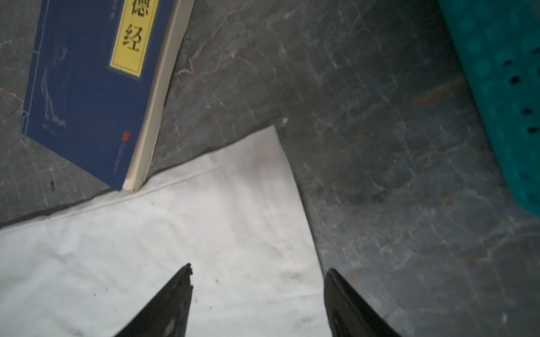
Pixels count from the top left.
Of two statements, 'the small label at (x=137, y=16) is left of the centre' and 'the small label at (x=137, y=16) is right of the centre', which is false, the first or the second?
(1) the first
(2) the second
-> (2)
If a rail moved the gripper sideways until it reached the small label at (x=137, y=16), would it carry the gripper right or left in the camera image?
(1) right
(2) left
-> (2)
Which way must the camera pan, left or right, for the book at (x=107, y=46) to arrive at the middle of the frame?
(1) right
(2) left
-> (2)
